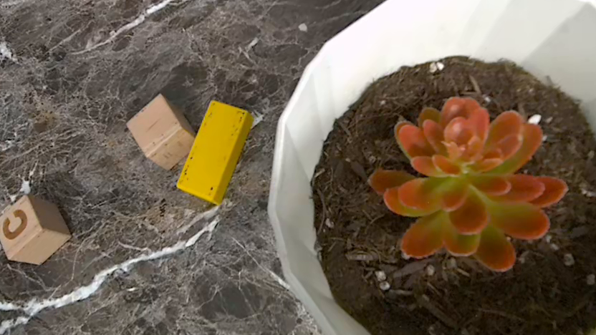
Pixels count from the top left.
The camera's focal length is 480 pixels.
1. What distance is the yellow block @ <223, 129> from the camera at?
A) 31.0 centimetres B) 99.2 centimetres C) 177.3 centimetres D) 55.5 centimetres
A
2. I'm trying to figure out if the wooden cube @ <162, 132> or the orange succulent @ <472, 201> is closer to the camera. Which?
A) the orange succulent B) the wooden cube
A
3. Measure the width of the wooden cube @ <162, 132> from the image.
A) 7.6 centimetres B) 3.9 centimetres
B
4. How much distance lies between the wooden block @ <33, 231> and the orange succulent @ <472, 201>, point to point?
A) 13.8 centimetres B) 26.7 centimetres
B
